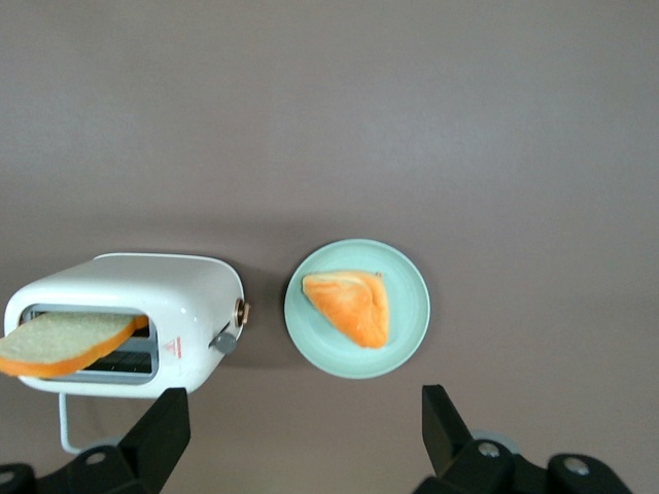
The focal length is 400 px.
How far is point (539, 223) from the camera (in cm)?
54.0
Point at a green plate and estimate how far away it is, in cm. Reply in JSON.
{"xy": [331, 350], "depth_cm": 57.3}
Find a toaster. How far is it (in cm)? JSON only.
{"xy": [191, 295], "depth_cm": 42.6}
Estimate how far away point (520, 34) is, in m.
0.500
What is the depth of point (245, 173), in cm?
54.2
